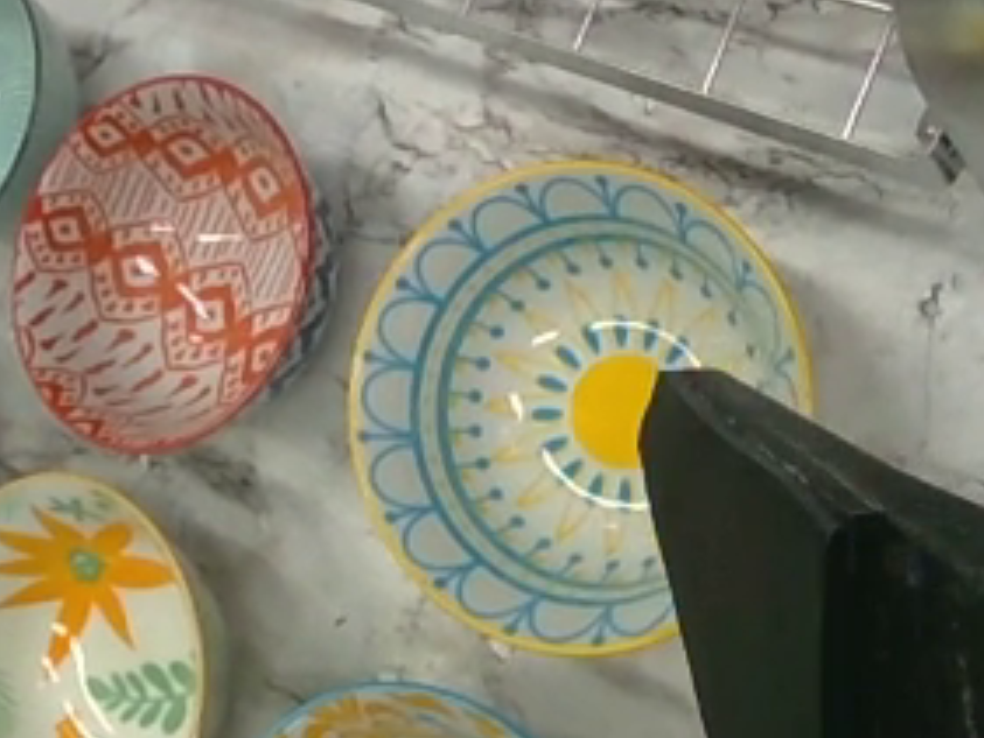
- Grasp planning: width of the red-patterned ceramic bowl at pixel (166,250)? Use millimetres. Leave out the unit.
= 97
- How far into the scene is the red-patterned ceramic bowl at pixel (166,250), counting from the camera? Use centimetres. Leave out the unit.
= 47.6
